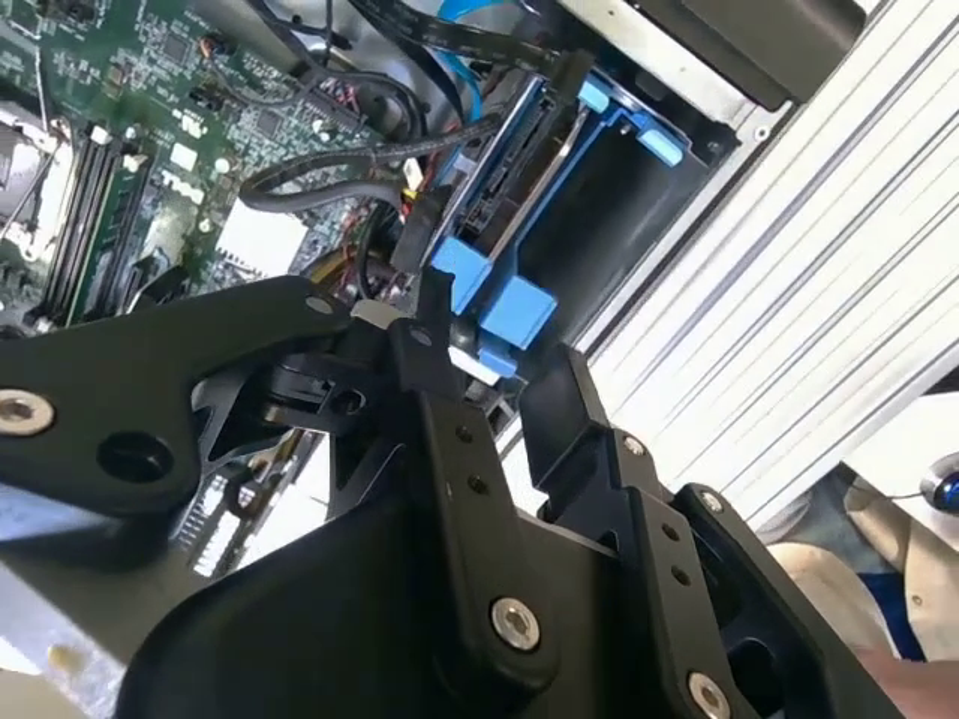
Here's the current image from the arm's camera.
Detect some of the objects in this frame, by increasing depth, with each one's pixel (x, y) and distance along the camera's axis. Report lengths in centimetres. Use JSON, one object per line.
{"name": "black cable bundle", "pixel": [424, 62], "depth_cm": 23.4}
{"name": "black cable bundle", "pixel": [379, 217], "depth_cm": 31.0}
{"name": "black cable bundle", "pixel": [307, 86], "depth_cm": 32.1}
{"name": "black cable bundle", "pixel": [412, 111], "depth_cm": 33.4}
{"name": "green computer motherboard", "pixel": [161, 158], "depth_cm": 35.2}

